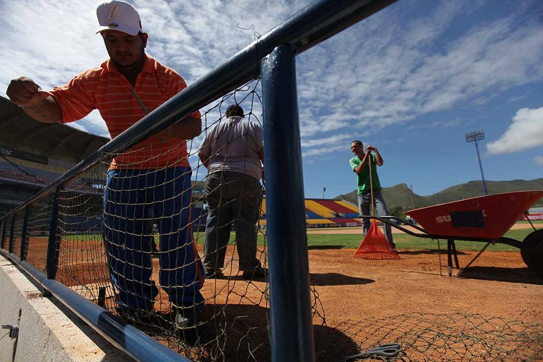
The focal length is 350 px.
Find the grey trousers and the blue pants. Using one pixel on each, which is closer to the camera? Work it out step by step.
Grey trousers: at (228, 210), depth ≈ 359.5 cm
Blue pants: at (140, 238), depth ≈ 240.8 cm
Depths: 240.8 < 359.5
Closer to the camera: blue pants
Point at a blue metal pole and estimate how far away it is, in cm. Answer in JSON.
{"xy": [54, 238], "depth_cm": 296.1}
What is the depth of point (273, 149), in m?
1.335
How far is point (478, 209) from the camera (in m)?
3.307
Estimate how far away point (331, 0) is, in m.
1.321
